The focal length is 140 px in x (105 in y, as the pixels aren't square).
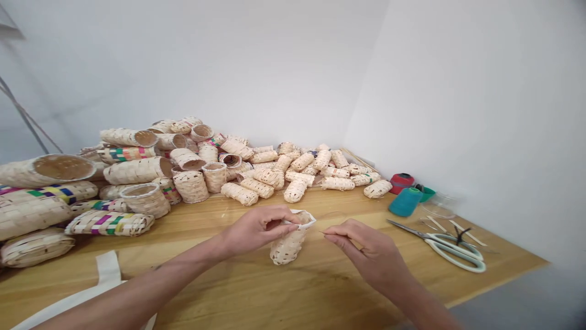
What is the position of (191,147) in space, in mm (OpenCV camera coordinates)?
(-364, -90, 526)

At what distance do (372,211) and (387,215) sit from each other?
0.04 meters

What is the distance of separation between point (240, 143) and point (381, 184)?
0.55 m

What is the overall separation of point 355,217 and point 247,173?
1.253ft

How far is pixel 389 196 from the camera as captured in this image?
20.26 inches

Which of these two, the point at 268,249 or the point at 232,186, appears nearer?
the point at 268,249

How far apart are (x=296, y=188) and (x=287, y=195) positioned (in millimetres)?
40

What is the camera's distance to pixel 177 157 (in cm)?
40.9

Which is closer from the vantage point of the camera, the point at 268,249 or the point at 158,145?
the point at 268,249

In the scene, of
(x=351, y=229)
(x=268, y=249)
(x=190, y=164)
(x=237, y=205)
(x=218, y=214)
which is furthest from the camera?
(x=190, y=164)

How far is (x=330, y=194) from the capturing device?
0.50m

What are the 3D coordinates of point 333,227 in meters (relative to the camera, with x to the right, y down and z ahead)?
(0.061, 0.118, 0.208)

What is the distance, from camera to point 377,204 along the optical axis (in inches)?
18.36

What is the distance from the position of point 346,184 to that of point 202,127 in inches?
23.41

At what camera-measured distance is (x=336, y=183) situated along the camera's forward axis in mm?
503

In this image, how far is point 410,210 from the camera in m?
0.40

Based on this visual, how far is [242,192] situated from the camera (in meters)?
0.41

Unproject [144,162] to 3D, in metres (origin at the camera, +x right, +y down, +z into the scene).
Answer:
(-0.380, -0.012, 0.375)

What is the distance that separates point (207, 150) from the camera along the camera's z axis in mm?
498

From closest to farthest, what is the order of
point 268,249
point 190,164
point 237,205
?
point 268,249 < point 237,205 < point 190,164

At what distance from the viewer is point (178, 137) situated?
489 mm

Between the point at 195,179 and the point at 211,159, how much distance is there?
12.7cm

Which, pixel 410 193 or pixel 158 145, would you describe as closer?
pixel 410 193
